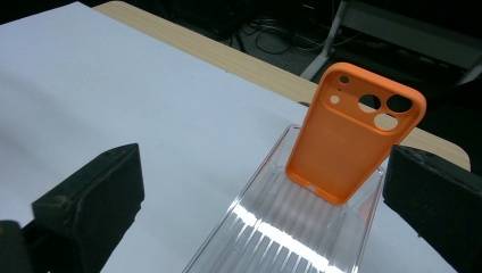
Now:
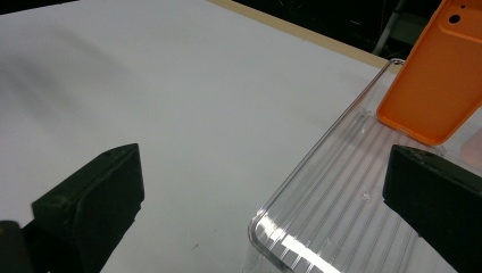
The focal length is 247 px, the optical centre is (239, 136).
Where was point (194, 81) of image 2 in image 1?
[96, 146]
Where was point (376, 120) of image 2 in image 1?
[286, 177]
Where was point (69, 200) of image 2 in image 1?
on the gripper
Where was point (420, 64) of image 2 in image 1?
[313, 133]
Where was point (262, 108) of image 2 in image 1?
[167, 175]
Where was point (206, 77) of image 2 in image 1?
[110, 139]
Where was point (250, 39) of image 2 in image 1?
[167, 76]
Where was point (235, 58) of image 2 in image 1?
[147, 106]
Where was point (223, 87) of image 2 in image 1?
hidden
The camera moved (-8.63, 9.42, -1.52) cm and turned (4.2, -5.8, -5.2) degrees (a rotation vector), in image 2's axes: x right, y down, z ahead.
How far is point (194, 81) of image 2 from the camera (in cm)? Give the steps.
Same point in image 1: (96, 146)
Lens distortion: small
With the camera's turn undone = (96, 146) rotated by (-4.2, 5.8, 5.2) degrees = (126, 152)
Shift in y = 152 - 81 = 71 px
Pixels from centre = 152 - 136 = 16 px
Depth = (focal length * move down - pixels from centre * move ahead) / shift = (247 * 9.42 - 16 * (-1.52)) / 71 = (2326.74 - (-24.32)) / 71 = 2351.06 / 71 = 33.1 cm
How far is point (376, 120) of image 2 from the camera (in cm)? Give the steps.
Same point in image 1: (286, 177)
Lens distortion: small
With the camera's turn undone = (286, 177) rotated by (-4.2, 5.8, 5.2) degrees = (309, 203)
Shift in y = 203 - 120 = 83 px
Pixels from centre = 203 - 136 = 67 px
Depth = (focal length * move down - pixels from centre * move ahead) / shift = (247 * 9.42 - 67 * (-1.52)) / 83 = (2326.74 - (-101.84)) / 83 = 2428.58 / 83 = 29.3 cm
